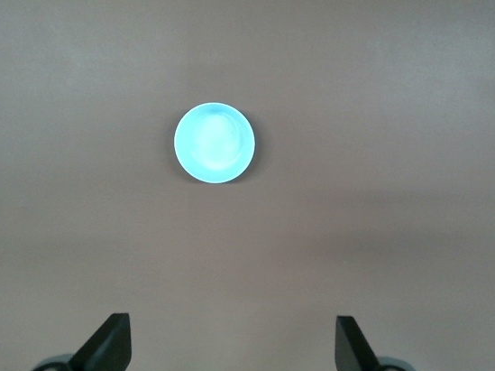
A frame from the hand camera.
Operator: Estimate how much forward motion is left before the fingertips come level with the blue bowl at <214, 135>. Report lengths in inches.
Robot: 16.3 in.
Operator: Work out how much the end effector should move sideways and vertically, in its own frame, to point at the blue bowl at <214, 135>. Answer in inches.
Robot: 2.3 in left, 4.3 in up.
